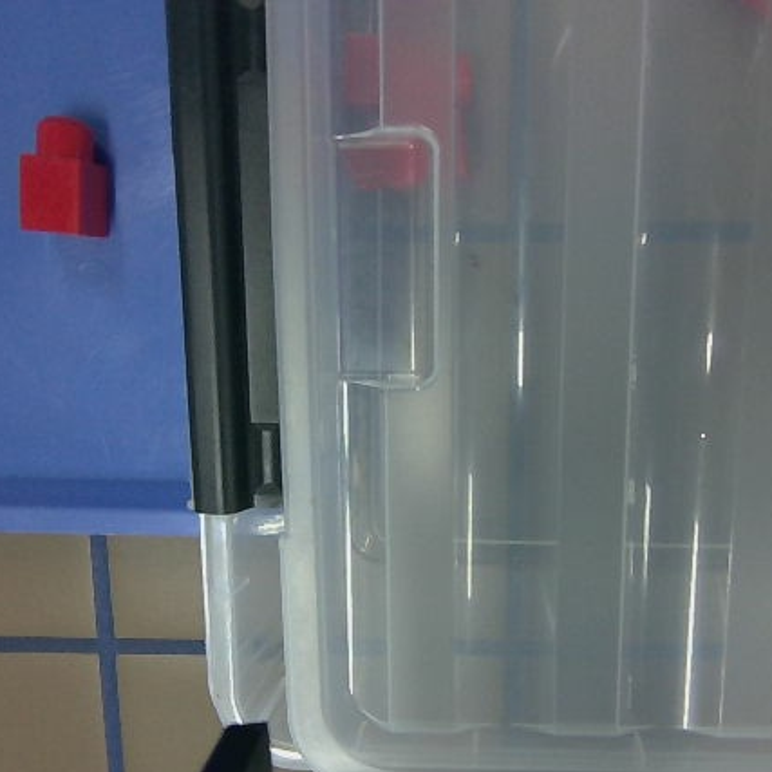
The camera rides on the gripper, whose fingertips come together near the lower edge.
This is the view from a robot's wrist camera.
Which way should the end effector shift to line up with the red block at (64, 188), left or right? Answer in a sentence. Compared with the jaws, the red block at (64, 188) is off to the left.
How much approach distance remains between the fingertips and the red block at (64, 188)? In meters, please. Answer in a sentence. For the fingertips to be even with the red block at (64, 188), the arm must advance 0.272 m.
